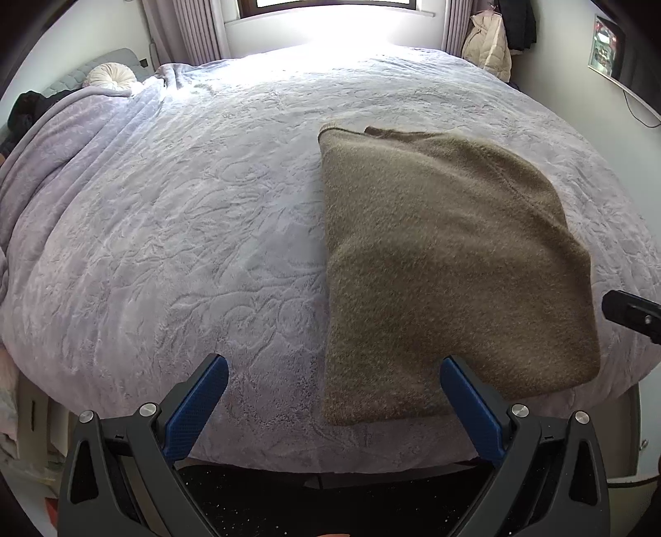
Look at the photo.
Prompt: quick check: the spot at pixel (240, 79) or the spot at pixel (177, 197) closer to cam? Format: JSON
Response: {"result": "spot at pixel (177, 197)"}

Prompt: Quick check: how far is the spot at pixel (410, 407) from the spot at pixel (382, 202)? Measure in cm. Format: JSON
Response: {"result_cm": 12.2}

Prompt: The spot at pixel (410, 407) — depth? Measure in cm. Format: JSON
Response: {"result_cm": 10.5}

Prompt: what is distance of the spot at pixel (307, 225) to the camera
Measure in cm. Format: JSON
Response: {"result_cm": 20.8}

